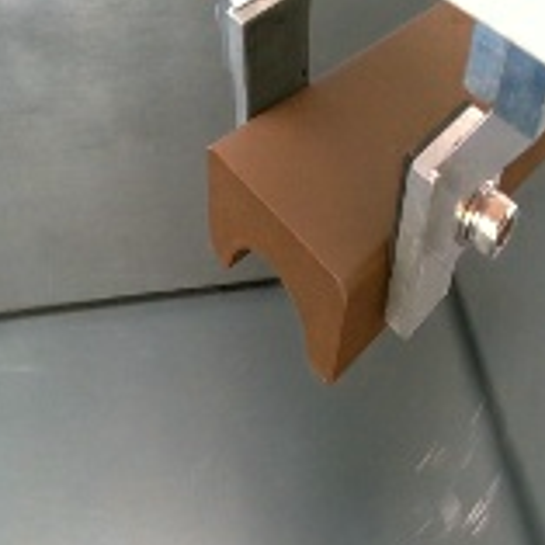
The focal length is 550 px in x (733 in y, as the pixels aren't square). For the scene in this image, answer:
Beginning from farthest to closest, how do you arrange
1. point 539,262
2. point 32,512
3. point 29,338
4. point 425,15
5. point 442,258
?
point 29,338
point 539,262
point 32,512
point 425,15
point 442,258

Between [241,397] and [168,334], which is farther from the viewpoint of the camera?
[168,334]

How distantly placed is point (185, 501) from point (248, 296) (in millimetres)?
109

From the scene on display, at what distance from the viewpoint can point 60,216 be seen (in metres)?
0.33

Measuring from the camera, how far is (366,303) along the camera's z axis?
0.12 metres

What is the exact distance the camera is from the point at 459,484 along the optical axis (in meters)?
0.29

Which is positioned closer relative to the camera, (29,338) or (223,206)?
(223,206)

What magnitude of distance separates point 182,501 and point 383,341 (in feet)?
0.47

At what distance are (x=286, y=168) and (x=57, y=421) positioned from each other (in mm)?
229

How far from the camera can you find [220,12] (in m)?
0.14

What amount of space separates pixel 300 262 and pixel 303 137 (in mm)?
31

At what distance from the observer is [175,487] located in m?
0.29

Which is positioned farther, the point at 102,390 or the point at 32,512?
the point at 102,390

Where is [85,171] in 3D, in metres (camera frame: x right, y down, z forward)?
(-0.110, -0.044, 0.332)

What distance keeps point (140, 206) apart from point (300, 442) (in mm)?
144

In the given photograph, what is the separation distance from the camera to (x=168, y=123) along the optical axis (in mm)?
334

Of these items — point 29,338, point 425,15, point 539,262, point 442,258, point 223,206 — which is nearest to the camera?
point 442,258

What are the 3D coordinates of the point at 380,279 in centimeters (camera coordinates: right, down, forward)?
(2.5, 0.1, 12.6)

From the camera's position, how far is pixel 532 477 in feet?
0.93

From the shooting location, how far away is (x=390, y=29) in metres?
0.34

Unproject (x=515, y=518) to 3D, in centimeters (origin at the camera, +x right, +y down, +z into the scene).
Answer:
(13.4, 10.2, 28.5)

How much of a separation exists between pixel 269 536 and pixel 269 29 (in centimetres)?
20.4

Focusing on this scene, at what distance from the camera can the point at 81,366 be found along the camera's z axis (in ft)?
1.07
